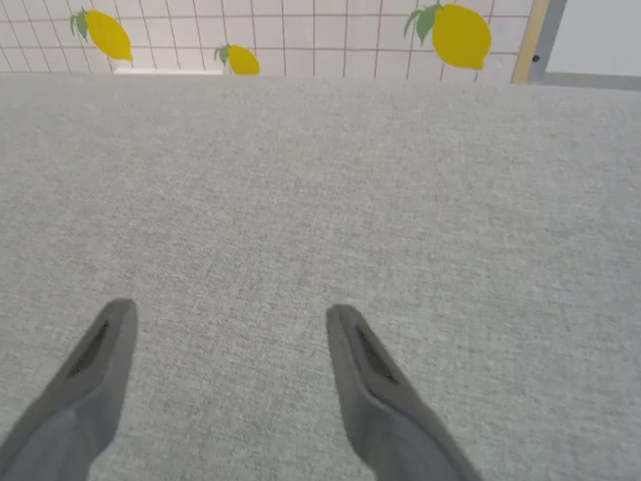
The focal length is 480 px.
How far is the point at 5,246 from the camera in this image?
18.1cm

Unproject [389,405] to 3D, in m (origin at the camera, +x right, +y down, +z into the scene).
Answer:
(0.012, 0.028, 0.085)

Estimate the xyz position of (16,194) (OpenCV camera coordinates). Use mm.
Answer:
(-145, -23, 210)

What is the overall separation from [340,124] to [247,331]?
14.0 centimetres

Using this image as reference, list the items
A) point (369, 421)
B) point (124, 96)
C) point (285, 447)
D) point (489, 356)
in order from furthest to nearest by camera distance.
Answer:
1. point (124, 96)
2. point (489, 356)
3. point (285, 447)
4. point (369, 421)

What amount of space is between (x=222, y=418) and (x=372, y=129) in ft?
0.550

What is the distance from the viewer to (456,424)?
0.435 ft

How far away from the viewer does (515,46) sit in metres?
0.748

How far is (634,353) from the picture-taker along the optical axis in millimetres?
153

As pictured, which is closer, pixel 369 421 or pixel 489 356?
pixel 369 421

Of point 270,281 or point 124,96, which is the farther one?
point 124,96

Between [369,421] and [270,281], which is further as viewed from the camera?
[270,281]

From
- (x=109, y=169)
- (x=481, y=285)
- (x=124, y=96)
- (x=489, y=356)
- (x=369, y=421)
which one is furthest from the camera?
(x=124, y=96)

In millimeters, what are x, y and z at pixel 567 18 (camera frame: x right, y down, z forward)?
(388, -355, 886)

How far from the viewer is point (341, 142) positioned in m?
0.242

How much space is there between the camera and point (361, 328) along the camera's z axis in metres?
0.101

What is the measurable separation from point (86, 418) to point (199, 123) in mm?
213

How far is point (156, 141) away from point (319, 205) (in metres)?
0.102

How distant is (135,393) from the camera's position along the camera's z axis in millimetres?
134

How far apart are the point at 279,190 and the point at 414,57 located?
2.109ft

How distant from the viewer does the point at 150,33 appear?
0.820m

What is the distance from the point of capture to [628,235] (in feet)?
0.631

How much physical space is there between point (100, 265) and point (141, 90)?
0.563ft
